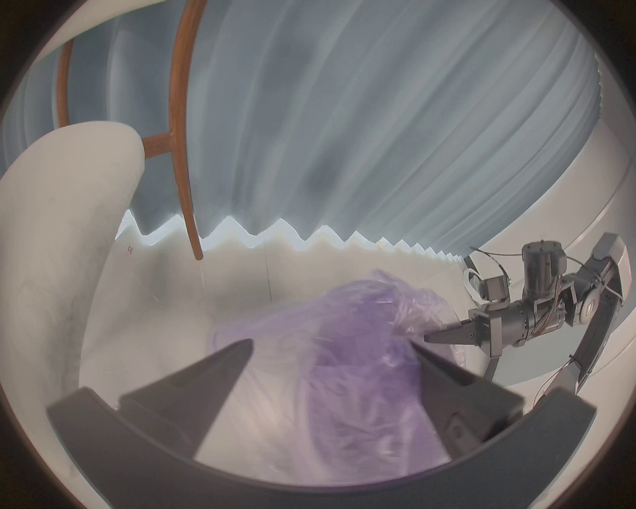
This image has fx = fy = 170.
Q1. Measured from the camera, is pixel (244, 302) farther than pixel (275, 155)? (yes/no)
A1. Yes.

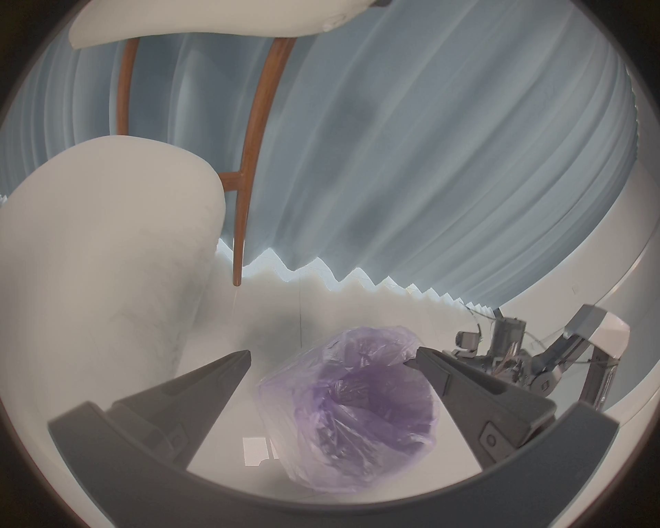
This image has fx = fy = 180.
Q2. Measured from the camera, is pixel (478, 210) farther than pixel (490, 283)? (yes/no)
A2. No.

